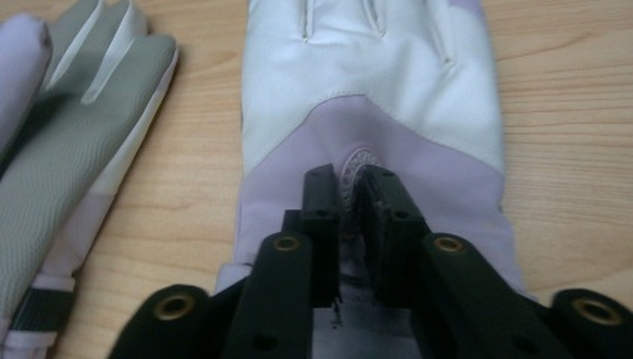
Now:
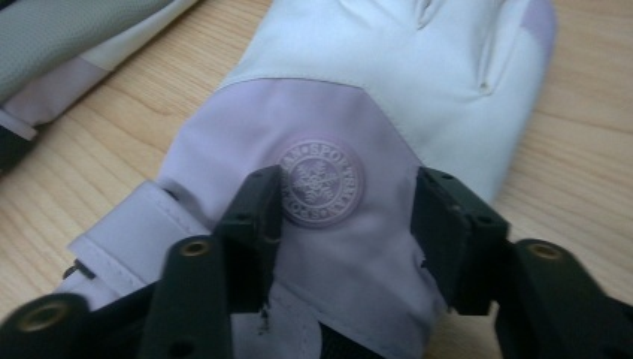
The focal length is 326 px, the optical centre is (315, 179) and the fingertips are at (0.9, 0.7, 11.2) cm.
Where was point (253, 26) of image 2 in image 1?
[224, 98]
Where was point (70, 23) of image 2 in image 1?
[69, 167]
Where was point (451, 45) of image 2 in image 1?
[409, 37]
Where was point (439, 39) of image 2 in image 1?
[399, 36]
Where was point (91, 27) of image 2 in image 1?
[88, 163]
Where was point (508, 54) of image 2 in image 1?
[452, 28]
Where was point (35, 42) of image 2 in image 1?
[46, 199]
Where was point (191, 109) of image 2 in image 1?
[208, 192]
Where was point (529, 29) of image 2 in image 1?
[456, 4]
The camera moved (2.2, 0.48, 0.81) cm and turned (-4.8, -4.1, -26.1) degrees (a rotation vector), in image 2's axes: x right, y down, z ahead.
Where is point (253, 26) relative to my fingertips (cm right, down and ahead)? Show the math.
In image 1: (224, 98)
Lens distortion: small
Without the rotation = (224, 98) rotated by (4.8, 4.1, 26.1) degrees = (297, 43)
Parallax in x = 297 - 253 = 44 px
Pixels from centre = 297 - 315 = -18 px
Depth = (focal length * move right - pixels from centre * move ahead) / parallax = (326 * 2.2 - (-18) * 0.81) / 44 = (717.2 - (-14.58)) / 44 = 731.78 / 44 = 16.6 cm
Right of the camera = (x - centre x) * depth / focal length = (253 - 315) * 16.6 / 326 = -3.2 cm
Down from the camera = (y - centre y) * depth / focal length = (26 - 179) * 16.6 / 326 = -7.8 cm
Offset = (right, down, depth) - fingertips = (-3.2, -7.8, 16.6) - (0.9, 0.7, 11.2) = (-4.1, -8.5, 5.4) cm
Between the fingers? no
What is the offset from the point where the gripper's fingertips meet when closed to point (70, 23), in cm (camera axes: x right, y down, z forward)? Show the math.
In image 1: (69, 167)
Lens distortion: small
Without the rotation = (69, 167) rotated by (4.8, 4.1, 26.1) degrees = (134, 42)
Parallax in x = 134 - 70 = 64 px
Pixels from centre = 134 - 315 = -181 px
Depth = (focal length * move right - pixels from centre * move ahead) / parallax = (326 * 2.2 - (-181) * 0.81) / 64 = (717.2 - (-146.61)) / 64 = 863.81 / 64 = 13.5 cm
Right of the camera: about -10.3 cm
Down from the camera: about -6.5 cm
Offset = (right, down, depth) - fingertips = (-10.3, -6.5, 13.5) - (0.9, 0.7, 11.2) = (-11.2, -7.2, 2.3) cm
Between the fingers? no
